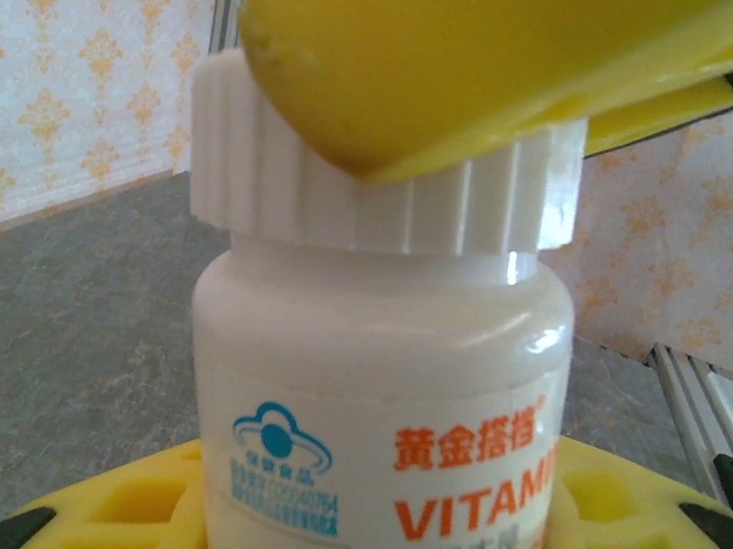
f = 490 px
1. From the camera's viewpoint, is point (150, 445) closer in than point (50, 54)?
Yep.
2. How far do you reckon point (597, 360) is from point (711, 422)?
13.4 cm.
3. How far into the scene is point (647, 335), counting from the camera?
69.3 cm.
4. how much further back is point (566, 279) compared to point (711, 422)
14.2 cm.
